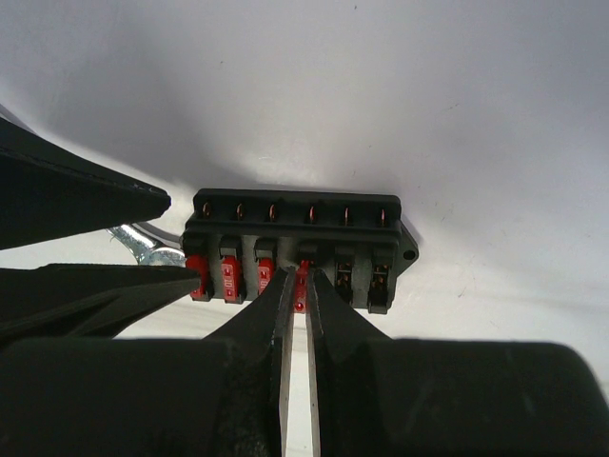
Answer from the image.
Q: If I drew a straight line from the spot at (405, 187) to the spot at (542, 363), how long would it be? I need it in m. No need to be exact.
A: 0.14m
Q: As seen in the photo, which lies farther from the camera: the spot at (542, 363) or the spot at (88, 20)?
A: The spot at (88, 20)
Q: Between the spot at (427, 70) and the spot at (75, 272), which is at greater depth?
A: The spot at (427, 70)
